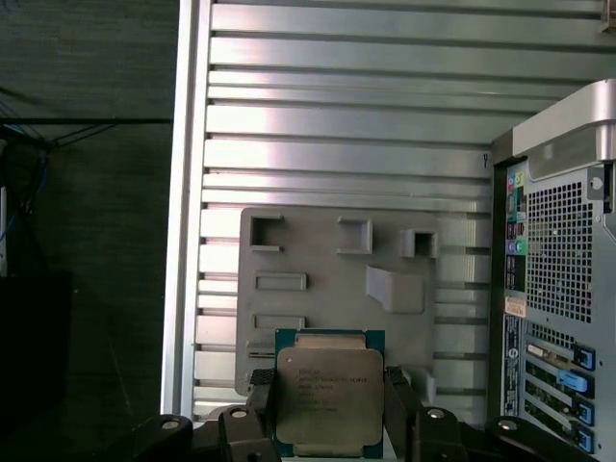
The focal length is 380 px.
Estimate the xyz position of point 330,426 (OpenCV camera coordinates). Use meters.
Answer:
(0.010, 0.076, 0.150)

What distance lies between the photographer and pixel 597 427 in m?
0.277

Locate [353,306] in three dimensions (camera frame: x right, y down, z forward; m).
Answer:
(0.052, 0.079, 0.422)

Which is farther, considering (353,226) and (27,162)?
(27,162)

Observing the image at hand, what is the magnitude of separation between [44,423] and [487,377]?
56.19 inches

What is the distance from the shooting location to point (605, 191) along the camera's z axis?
277mm

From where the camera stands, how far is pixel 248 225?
38.6cm

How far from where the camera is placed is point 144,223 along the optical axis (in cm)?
127.9

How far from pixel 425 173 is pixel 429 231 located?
0.082 meters

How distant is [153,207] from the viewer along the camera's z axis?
1281 millimetres

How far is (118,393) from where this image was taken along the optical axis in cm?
125.4

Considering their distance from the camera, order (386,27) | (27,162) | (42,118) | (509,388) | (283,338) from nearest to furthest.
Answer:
1. (283,338)
2. (509,388)
3. (386,27)
4. (42,118)
5. (27,162)

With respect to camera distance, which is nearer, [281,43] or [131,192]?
[281,43]

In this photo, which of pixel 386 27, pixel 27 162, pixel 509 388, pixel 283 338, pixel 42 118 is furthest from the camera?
pixel 27 162

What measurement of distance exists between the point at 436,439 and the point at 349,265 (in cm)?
32.8

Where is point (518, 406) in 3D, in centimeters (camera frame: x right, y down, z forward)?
(22.9, 18.6, 40.8)

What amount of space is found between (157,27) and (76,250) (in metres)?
0.820

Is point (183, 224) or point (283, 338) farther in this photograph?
point (183, 224)

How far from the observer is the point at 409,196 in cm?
43.3

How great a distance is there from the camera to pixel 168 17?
1.323 meters

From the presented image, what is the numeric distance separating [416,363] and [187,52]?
0.436 meters

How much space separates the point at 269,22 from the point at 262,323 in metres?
0.343

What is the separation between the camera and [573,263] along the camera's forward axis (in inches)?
12.17
